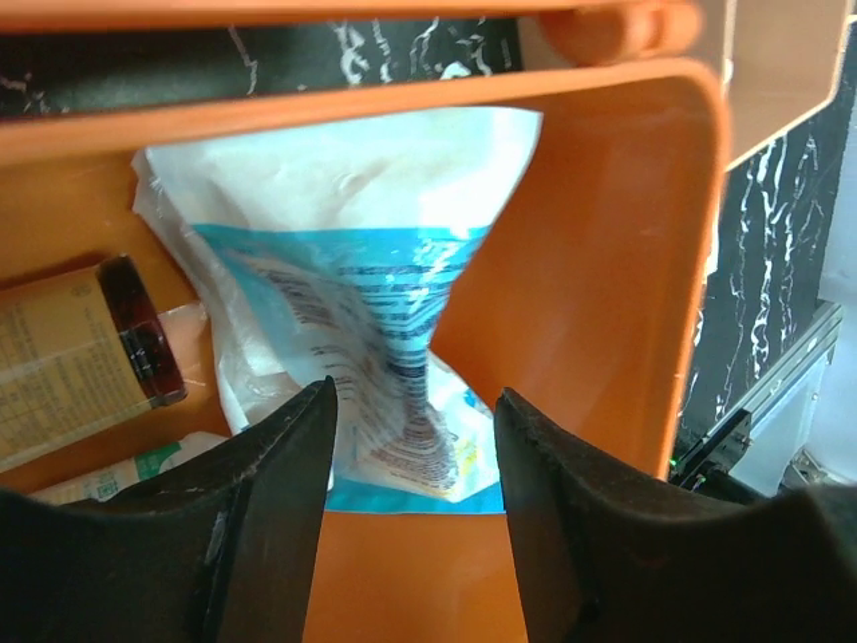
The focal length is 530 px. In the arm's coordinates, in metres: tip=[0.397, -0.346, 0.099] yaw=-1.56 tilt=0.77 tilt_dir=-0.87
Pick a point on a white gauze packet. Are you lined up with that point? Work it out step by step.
White gauze packet: at (323, 240)
Where the gripper would land if it went straight down: (412, 391)
Error right in the image ≈ -0.024 m
Error up in the image ≈ 0.047 m
Image right, in the arm's axes = (cos(yaw), sin(yaw)) = (cos(-1.56), sin(-1.56)) = (0.011, -1.000)
Image up, in the arm's axes = (-sin(yaw), cos(yaw)) = (1.000, 0.011)
Move = error right × image right + error up × image up = -0.024 × (0.011, -1.000) + 0.047 × (1.000, 0.011) = (0.047, 0.025) m
Goal = tip + move = (0.397, -0.346) + (0.047, 0.025) = (0.444, -0.321) m
Distance to move = √(0.047² + 0.025²) = 0.053 m
Lined up (within 0.02 m)? 0.053 ≥ 0.02, so no
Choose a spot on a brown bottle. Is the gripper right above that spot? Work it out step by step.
Brown bottle: at (87, 362)
Where the gripper would land if it went straight down: (412, 391)
Error right in the image ≈ -0.074 m
Error up in the image ≈ 0.019 m
Image right, in the arm's axes = (cos(yaw), sin(yaw)) = (cos(-1.56), sin(-1.56)) = (0.011, -1.000)
Image up, in the arm's axes = (-sin(yaw), cos(yaw)) = (1.000, 0.011)
Move = error right × image right + error up × image up = -0.074 × (0.011, -1.000) + 0.019 × (1.000, 0.011) = (0.018, 0.074) m
Goal = tip + move = (0.397, -0.346) + (0.018, 0.074) = (0.415, -0.272) m
Distance to move = √(0.018² + 0.074²) = 0.076 m
Lined up (within 0.02 m)? 0.076 ≥ 0.02, so no
